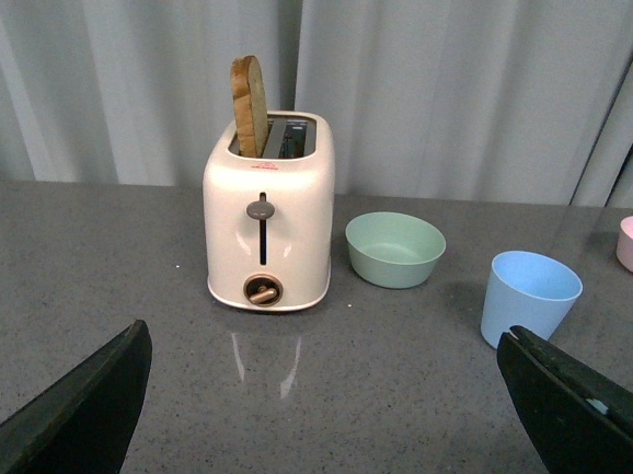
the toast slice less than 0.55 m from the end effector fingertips Yes.
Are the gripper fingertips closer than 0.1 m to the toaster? No.
